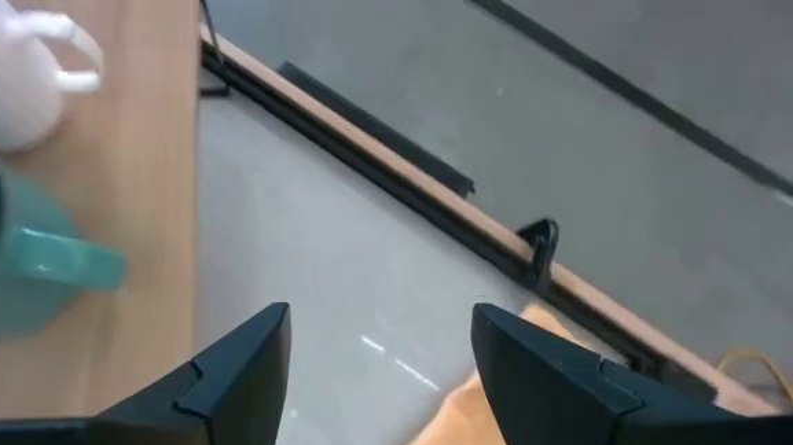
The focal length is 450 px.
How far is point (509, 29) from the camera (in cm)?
163.6
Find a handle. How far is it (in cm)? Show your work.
Location: (55, 258)
Opposite edges: (63, 281), (72, 238)
Size in the image = sqrt((72 - 63)^2 + (281 - 238)^2) = 44 px
Actual size: about 2.1 cm
Distance from the camera = focal length * actual size / size in the image = 450 * 2.1 / 44 = 21.5 cm
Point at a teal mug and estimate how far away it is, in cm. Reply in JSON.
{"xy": [6, 263], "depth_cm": 20.1}
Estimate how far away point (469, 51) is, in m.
1.59
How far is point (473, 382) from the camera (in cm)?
42.1
